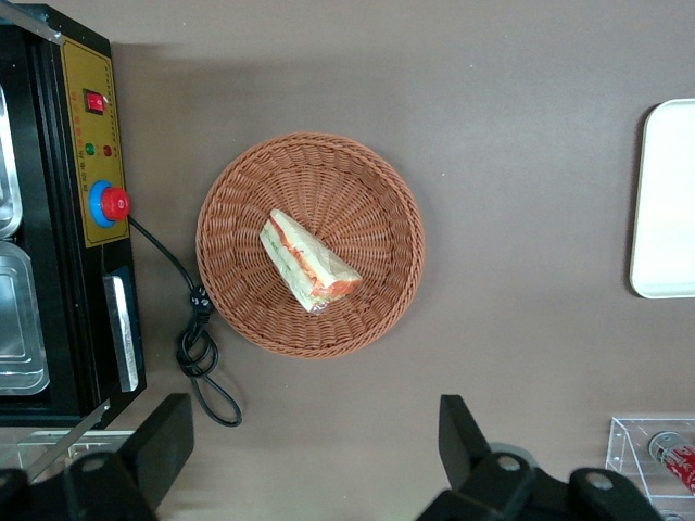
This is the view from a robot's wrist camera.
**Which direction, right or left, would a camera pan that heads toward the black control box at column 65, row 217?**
Left

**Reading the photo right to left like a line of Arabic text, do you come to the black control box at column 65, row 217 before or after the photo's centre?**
After

